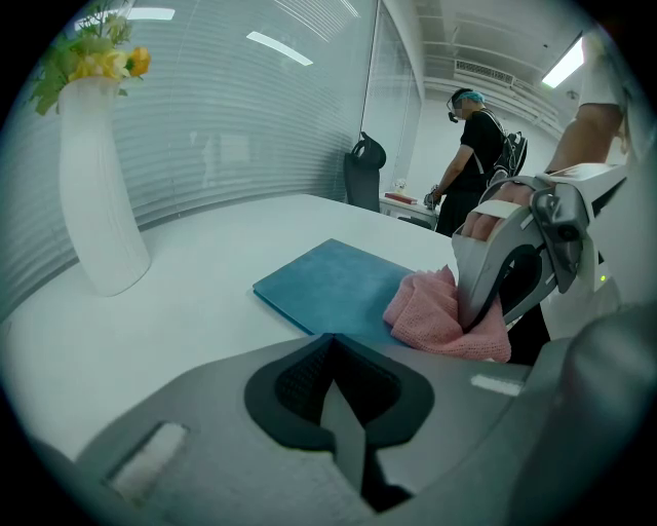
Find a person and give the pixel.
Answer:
(477, 154)

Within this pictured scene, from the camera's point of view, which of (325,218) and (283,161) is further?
(283,161)

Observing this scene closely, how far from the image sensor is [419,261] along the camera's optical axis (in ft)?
0.852

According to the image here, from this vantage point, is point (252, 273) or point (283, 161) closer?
point (252, 273)

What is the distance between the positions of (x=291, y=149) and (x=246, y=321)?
0.635m

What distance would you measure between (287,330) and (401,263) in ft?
0.679

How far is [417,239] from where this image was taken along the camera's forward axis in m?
0.354

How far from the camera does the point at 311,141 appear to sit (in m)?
0.575

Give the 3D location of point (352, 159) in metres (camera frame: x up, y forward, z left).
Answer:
(0.547, 0.737, -0.128)

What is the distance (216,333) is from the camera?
0.109 m

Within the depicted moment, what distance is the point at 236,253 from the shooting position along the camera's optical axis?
8.43 inches

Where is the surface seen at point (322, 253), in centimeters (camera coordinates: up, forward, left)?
(1.2, 22.4, 0.9)

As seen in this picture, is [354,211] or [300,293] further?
[354,211]

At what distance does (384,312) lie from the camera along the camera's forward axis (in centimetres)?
14.0

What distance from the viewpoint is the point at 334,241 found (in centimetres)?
26.0

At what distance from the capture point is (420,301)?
0.125 meters

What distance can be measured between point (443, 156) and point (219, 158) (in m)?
3.064

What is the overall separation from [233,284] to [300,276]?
0.258 feet
